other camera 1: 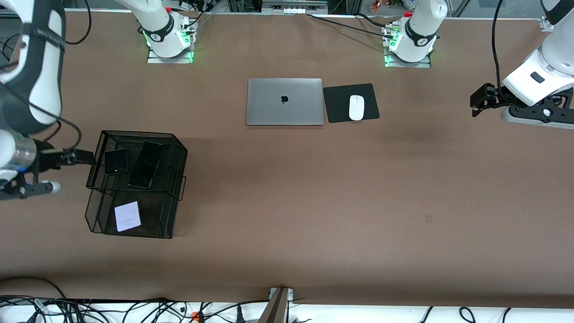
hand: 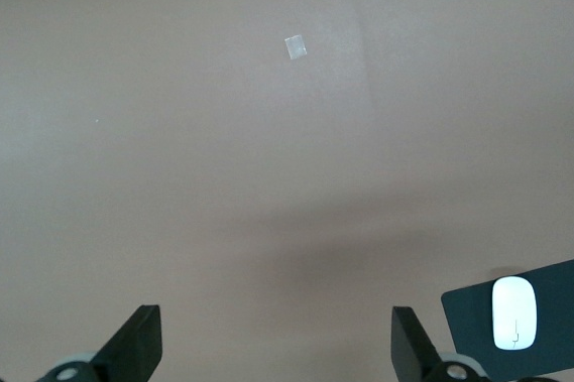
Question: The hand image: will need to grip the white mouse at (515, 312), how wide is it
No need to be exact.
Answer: 6 cm

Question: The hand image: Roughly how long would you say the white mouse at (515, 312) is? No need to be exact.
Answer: 11 cm

